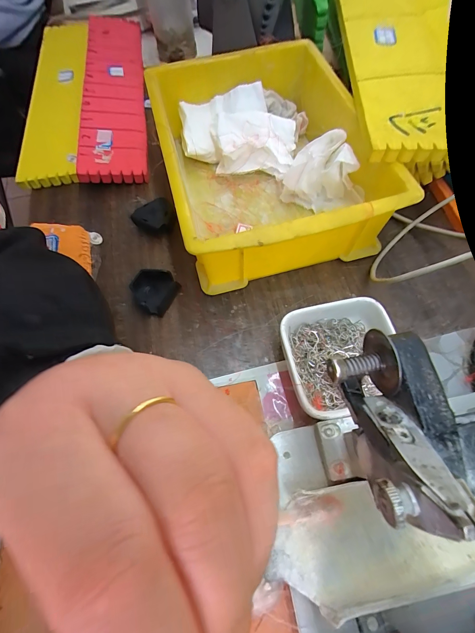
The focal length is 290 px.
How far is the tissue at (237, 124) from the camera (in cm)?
32.6
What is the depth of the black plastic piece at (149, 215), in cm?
29.9
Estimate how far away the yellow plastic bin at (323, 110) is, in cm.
28.9
